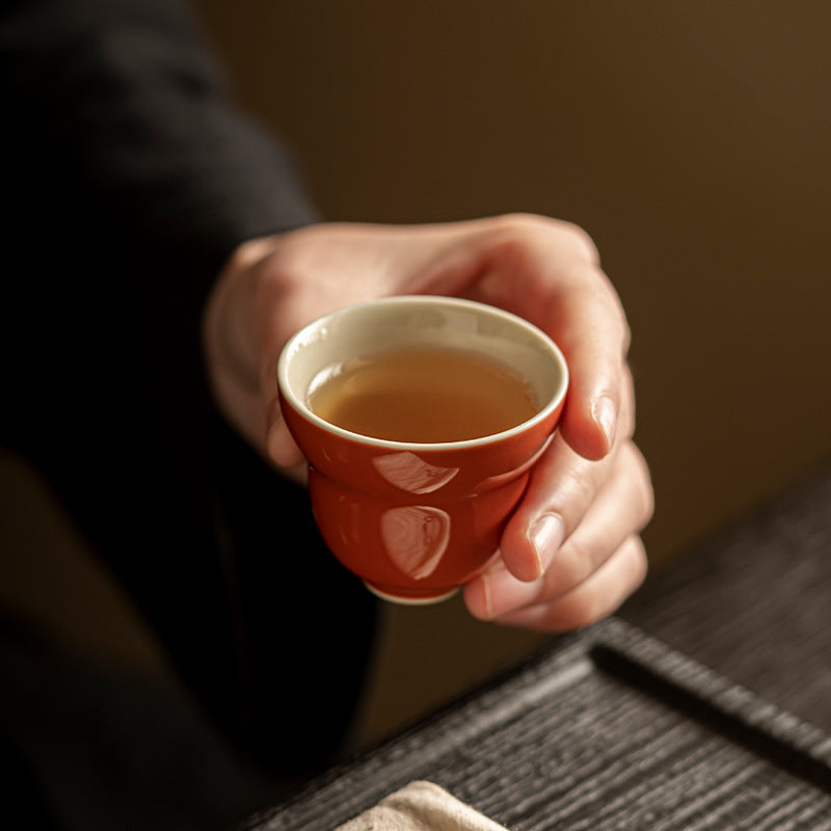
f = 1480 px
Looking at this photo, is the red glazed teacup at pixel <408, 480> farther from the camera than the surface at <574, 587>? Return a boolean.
False

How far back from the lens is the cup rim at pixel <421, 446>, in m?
0.319

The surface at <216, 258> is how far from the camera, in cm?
48.5

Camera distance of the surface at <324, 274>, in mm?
430

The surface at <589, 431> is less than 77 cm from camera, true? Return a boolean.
True

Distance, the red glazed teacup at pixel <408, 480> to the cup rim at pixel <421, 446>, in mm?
11

